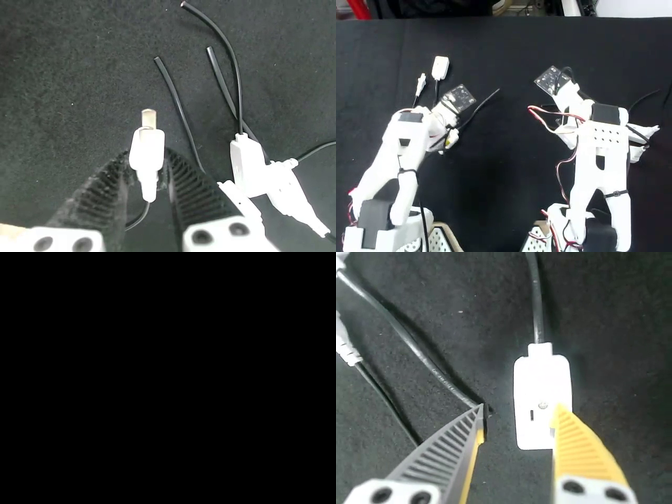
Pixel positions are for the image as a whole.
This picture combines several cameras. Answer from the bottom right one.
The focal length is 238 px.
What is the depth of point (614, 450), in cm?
14.0
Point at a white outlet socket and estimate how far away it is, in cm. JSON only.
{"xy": [542, 394], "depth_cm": 12.3}
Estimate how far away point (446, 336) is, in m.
0.146
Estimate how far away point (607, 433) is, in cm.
13.8
